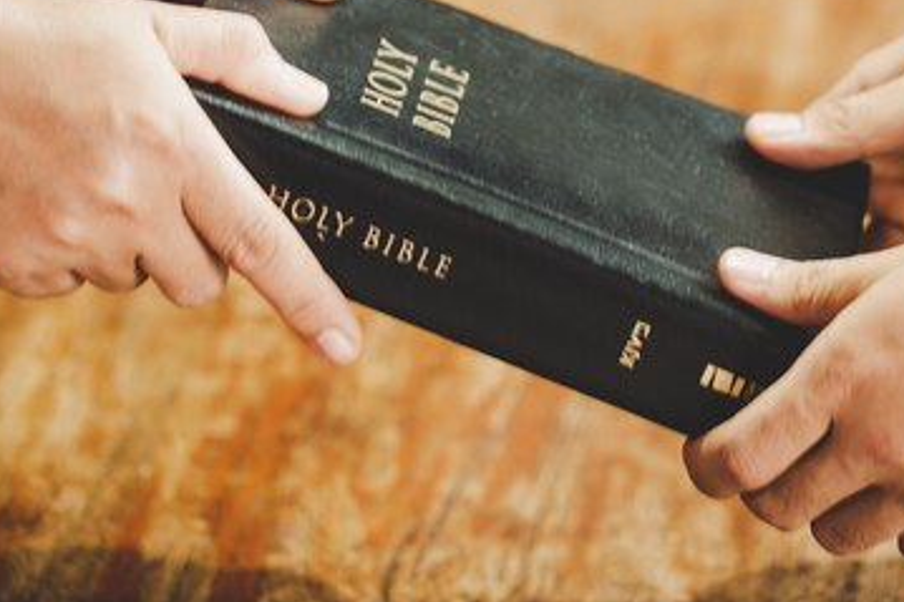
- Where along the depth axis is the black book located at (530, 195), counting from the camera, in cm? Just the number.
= 55.8
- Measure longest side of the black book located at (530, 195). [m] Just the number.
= 0.195
